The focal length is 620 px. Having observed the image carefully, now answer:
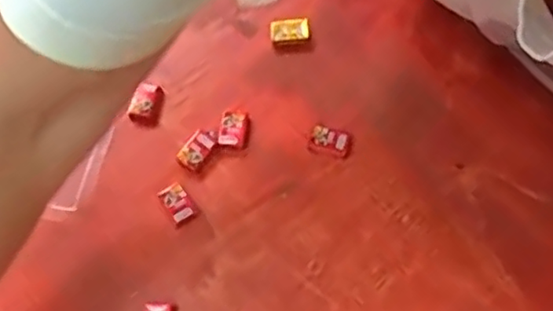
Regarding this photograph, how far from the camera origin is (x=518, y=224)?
384 mm

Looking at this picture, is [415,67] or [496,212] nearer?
[496,212]

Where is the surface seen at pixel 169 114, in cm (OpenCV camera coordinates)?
(-7.2, -2.8, 41.7)

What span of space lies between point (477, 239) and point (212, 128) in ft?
0.598

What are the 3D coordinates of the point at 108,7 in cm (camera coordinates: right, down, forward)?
(-6.8, -6.0, 25.0)

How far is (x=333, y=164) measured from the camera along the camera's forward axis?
404 millimetres

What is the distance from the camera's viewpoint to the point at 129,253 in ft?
1.260

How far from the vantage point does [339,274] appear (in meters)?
0.374

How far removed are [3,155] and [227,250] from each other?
15.0cm

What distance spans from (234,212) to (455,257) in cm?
13.8

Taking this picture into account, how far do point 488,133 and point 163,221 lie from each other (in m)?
0.218

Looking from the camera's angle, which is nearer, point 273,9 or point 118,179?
point 118,179

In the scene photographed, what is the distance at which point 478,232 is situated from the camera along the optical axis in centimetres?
38.2

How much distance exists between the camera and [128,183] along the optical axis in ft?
1.302

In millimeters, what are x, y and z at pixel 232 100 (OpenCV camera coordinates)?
(-30, -37, 421)

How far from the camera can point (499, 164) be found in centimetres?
39.9

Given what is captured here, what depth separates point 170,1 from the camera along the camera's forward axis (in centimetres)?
26.1

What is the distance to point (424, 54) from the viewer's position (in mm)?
432

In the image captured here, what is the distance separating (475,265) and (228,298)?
150mm

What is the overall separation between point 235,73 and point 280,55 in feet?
0.114

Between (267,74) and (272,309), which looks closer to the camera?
(272,309)
